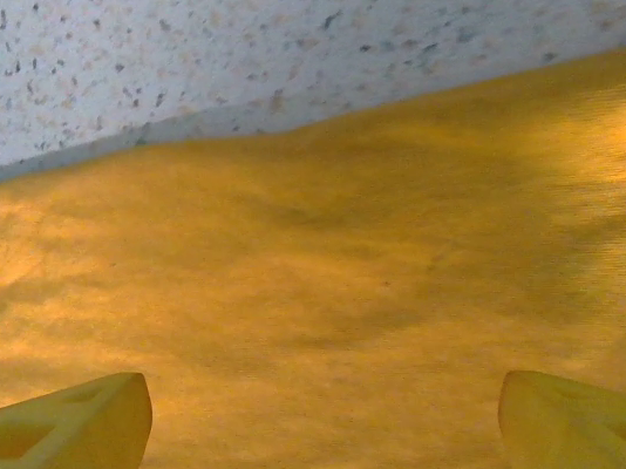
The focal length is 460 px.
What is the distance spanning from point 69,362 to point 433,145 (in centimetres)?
13.4

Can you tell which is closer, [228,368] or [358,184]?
[358,184]

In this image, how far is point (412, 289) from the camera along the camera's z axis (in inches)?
4.67

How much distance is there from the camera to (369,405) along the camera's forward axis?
0.129 metres

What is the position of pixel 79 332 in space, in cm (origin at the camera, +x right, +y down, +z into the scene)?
(-7.6, 3.2, 14.9)

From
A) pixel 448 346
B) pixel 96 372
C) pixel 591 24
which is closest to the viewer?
pixel 591 24

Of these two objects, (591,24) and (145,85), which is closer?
(591,24)

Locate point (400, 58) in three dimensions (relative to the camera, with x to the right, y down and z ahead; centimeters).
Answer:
(2.1, -4.3, 11.1)

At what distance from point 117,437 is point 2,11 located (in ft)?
0.432

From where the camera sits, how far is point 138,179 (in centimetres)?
13.4

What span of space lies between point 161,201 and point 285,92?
0.157 ft

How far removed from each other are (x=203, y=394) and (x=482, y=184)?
101 millimetres

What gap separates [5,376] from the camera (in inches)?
6.36

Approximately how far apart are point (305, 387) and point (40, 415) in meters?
0.073

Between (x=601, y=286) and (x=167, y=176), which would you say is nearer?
(x=601, y=286)

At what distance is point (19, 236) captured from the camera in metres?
0.150

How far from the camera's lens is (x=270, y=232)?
0.126 metres

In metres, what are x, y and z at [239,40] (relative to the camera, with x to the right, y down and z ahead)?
(-0.019, -0.052, 0.121)

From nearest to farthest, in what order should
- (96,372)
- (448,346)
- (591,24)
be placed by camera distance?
(591,24), (448,346), (96,372)

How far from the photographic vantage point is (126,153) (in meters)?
0.135

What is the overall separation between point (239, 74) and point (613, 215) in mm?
98

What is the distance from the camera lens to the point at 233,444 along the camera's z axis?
141 mm

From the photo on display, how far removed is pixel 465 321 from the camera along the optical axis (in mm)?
117
